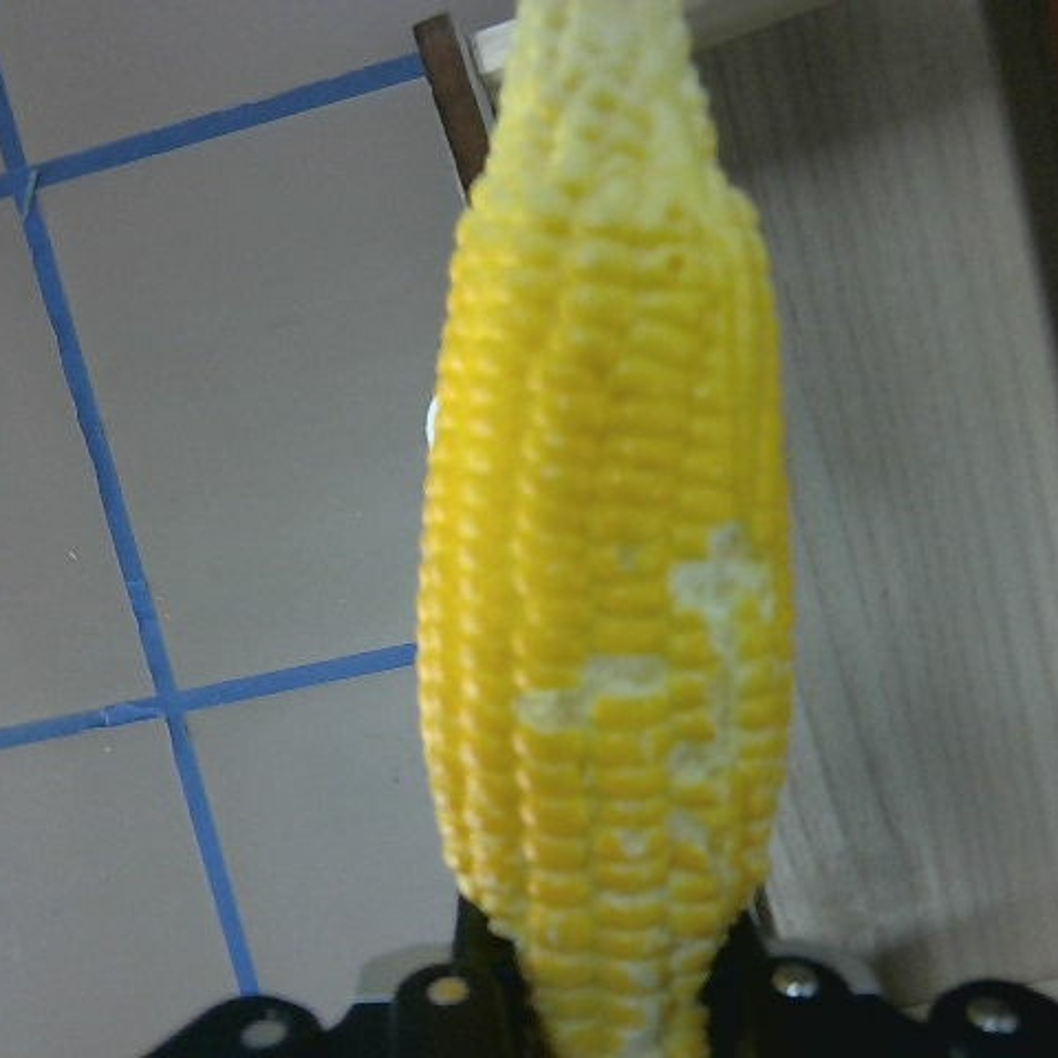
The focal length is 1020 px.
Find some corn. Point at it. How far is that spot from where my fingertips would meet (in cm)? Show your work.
Where the fingertips would meet: pixel (590, 899), depth ~ 16.0 cm
Corn: pixel (605, 620), depth ~ 11.4 cm
Forward = object depth - fingertip depth = 11.4 - 16.0 = -4.6 cm
Right of the fingertips ~ -0.2 cm
Down from the fingertips ~ -4.8 cm
Total distance = sqrt(forward**2 + right**2 + down**2) = sqrt((-4.6)**2 + (-0.2)**2 + (-4.8)**2) = 6.7 cm
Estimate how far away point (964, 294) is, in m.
0.279
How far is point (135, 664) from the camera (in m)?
0.477
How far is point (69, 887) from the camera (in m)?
0.499
